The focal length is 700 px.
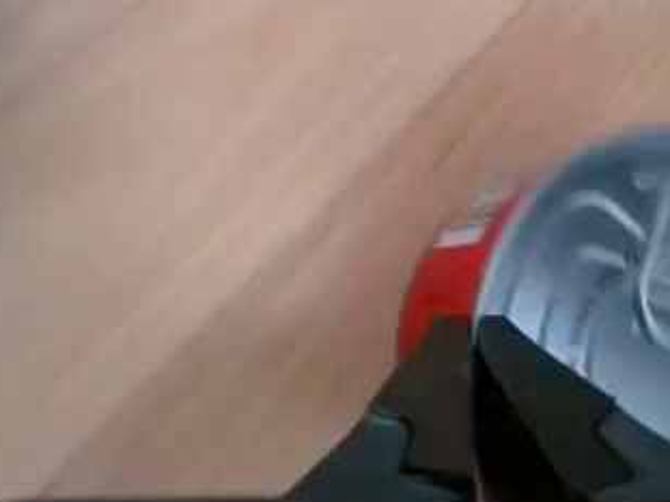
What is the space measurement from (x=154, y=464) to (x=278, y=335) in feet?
0.092

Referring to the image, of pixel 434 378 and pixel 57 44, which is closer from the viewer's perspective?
pixel 434 378

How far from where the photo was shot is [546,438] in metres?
0.067

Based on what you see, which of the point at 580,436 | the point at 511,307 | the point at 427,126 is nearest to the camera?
the point at 580,436

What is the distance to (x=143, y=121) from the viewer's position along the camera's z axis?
0.115m

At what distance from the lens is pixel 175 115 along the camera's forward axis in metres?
0.116

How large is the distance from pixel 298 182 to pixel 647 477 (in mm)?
78

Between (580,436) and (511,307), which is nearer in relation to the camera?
(580,436)

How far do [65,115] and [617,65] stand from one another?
11.0 centimetres

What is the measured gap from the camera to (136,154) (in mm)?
114

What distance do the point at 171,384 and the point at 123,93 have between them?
0.047 metres

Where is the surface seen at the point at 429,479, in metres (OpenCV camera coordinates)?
(0.008, 0.020, 0.060)

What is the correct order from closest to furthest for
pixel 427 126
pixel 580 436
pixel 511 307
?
pixel 580 436 < pixel 511 307 < pixel 427 126

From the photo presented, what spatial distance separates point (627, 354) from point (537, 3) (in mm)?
74

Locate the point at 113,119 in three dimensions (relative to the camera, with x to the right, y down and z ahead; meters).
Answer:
(-0.035, -0.021, 0.113)

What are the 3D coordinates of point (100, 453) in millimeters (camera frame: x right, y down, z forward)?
(-36, 31, 110)

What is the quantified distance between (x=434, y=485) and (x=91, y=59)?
87 millimetres

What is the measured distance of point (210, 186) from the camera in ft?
0.386

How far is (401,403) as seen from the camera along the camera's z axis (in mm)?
76

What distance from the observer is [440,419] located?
0.072 meters

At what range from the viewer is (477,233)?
116 millimetres

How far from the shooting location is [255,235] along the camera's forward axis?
12.0 cm

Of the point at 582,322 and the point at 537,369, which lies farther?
the point at 582,322
